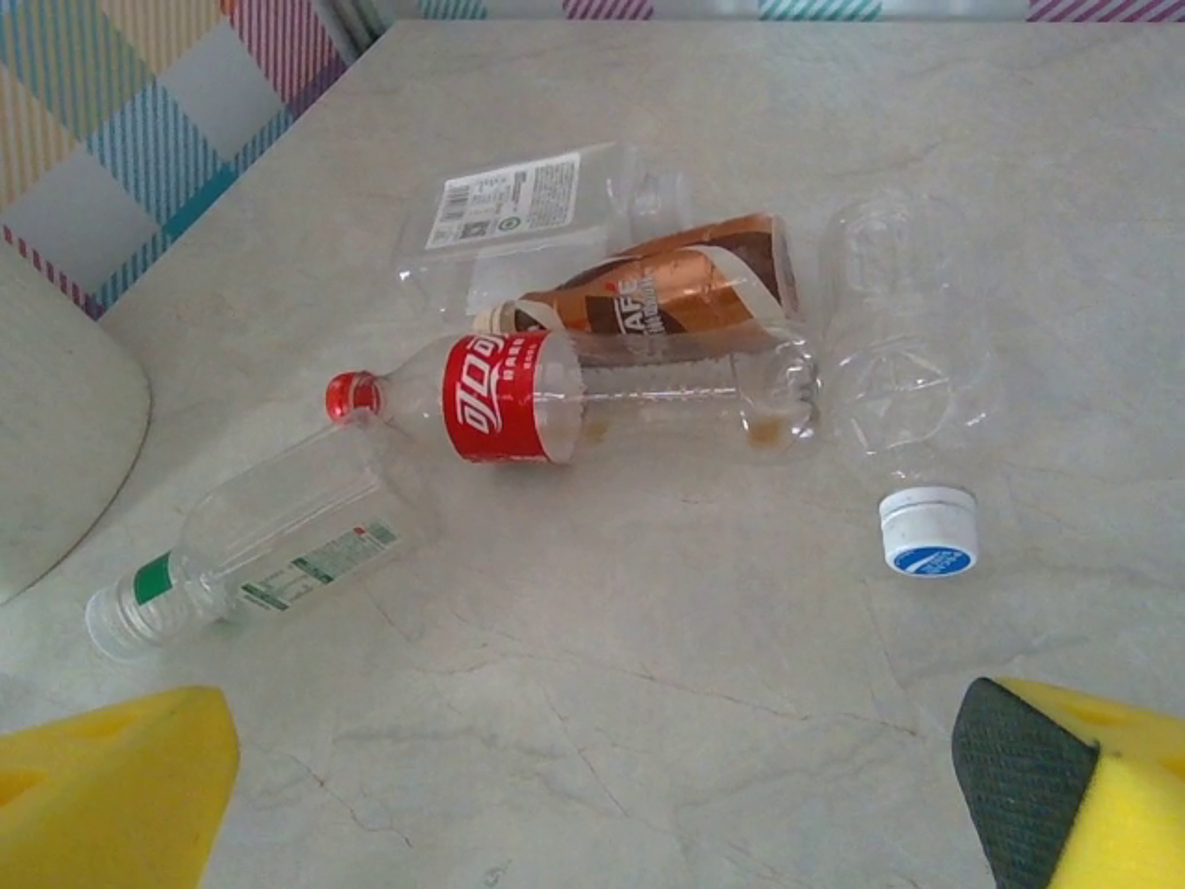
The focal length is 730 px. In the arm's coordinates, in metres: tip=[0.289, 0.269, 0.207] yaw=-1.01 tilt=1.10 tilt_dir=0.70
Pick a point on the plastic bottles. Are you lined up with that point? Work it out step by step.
Plastic bottles: pixel (558, 399)
Where the gripper would land if it went straight down: (750, 874)
Offset right in the image ≈ -0.054 m
Offset up in the image ≈ 0.177 m
Image right, in the arm's axes = (cos(yaw), sin(yaw)) = (cos(-1.01), sin(-1.01)) = (0.532, -0.847)
Image up, in the arm's axes = (-sin(yaw), cos(yaw)) = (0.847, 0.532)
Move = offset right × image right + offset up × image up = -0.054 × (0.532, -0.847) + 0.177 × (0.847, 0.532) = (0.121, 0.140) m
New position = tip + move = (0.289, 0.269) + (0.121, 0.140) = (0.410, 0.409) m
Length of the move = √(0.121² + 0.140²) = 0.185 m
Lined up (within 0.02 m)? 0.185 ≥ 0.02, so no
